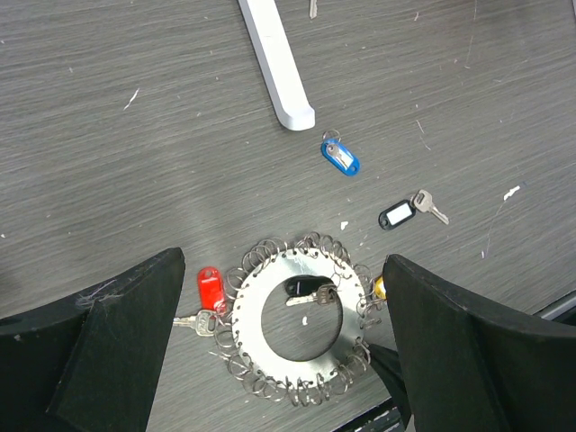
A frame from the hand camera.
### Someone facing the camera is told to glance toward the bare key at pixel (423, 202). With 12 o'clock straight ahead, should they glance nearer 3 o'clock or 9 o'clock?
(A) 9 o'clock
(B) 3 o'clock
A

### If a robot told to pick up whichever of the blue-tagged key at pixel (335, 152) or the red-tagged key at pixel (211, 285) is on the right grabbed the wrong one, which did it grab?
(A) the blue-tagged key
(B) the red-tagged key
B

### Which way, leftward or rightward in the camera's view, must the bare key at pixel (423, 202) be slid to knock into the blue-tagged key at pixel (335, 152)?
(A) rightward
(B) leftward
B

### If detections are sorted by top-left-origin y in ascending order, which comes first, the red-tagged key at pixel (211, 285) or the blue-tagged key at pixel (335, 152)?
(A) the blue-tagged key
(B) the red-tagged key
A

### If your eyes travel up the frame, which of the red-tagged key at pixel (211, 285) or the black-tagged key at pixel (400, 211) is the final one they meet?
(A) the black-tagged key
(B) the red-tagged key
A

